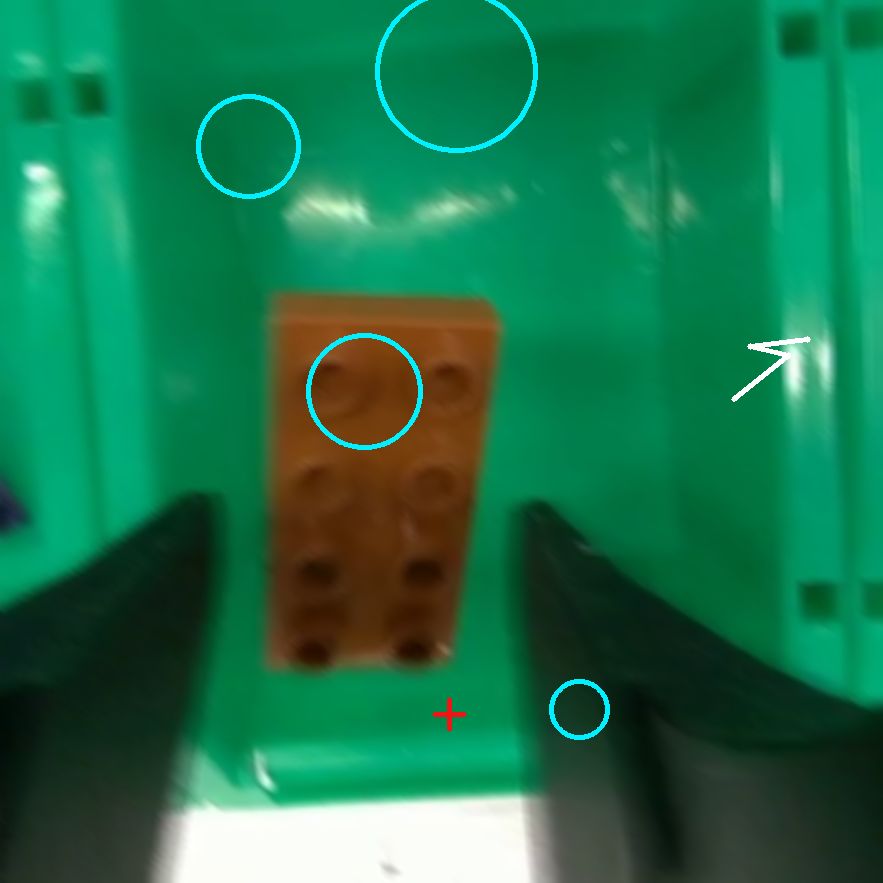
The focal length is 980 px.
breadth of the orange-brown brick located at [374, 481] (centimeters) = 2.9
